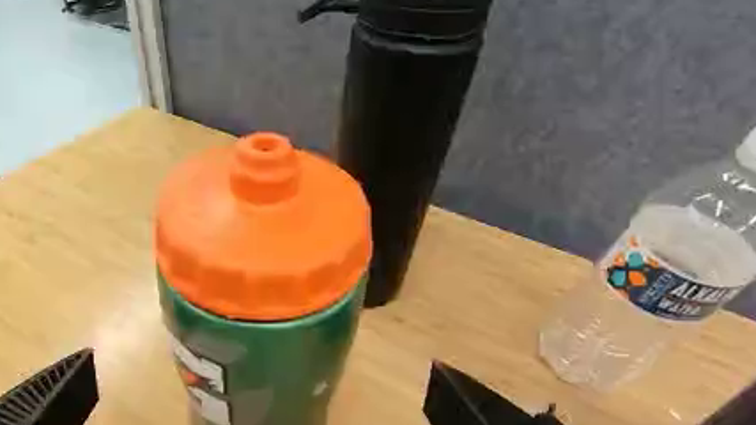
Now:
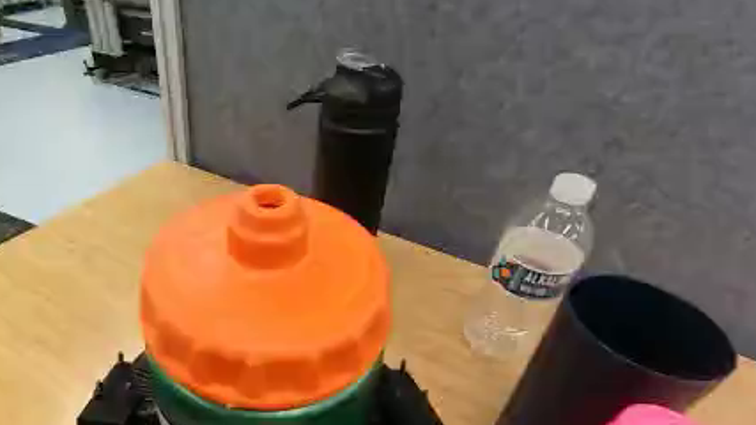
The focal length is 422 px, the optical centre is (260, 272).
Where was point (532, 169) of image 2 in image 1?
[640, 116]
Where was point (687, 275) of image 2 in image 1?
out of view
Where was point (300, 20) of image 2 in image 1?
out of view
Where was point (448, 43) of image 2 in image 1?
out of view
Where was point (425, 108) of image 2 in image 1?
[492, 27]
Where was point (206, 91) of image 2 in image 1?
[186, 11]
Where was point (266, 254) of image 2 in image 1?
moved
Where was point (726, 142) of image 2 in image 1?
out of view
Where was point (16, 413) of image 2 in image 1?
out of view
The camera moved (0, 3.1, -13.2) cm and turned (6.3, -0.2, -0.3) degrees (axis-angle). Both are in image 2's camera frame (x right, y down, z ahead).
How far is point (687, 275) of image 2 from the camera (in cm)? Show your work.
Same point in image 1: out of view, so can't triangulate
Estimated depth ≈ 45.5 cm
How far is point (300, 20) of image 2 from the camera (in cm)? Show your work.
Same point in image 1: out of view, so can't triangulate
Estimated depth ≈ 53.5 cm
